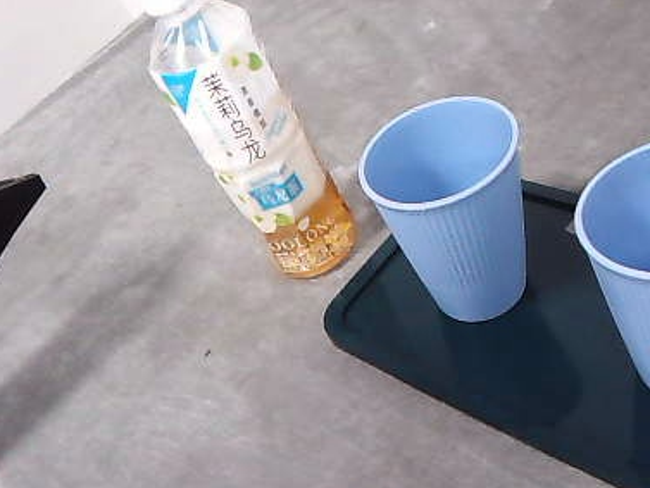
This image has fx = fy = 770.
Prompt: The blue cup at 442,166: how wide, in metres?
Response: Around 0.073 m, I'd say.

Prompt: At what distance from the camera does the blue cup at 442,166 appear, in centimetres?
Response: I'd estimate 43.5 cm.

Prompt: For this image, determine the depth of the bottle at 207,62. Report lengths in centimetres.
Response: I'd say 40.7 cm.

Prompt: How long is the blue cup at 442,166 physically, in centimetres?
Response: I'd guess 12.0 cm.

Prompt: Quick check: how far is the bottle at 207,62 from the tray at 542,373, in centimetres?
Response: Approximately 24.2 cm.

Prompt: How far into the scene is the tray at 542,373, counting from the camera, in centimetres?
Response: That's 42.0 cm.

